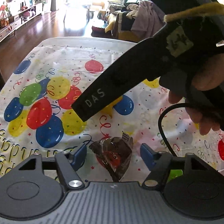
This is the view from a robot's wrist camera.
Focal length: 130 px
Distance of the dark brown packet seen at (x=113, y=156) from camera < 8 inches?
yes
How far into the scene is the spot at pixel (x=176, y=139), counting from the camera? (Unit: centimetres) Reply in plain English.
The spot at pixel (x=176, y=139) appears at a camera distance of 19.9 centimetres.
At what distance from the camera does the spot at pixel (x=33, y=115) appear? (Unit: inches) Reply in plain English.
The depth of the spot at pixel (x=33, y=115) is 6.8 inches.
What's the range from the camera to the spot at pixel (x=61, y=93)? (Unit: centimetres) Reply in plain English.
The distance from the camera to the spot at pixel (x=61, y=93) is 20.8 centimetres.
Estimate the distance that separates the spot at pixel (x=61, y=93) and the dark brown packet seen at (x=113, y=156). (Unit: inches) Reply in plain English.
The real-world distance between the spot at pixel (x=61, y=93) and the dark brown packet seen at (x=113, y=156) is approximately 5.5 inches.
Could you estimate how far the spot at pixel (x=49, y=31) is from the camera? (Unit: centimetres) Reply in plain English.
The z-distance from the camera to the spot at pixel (x=49, y=31) is 200.1 centimetres.
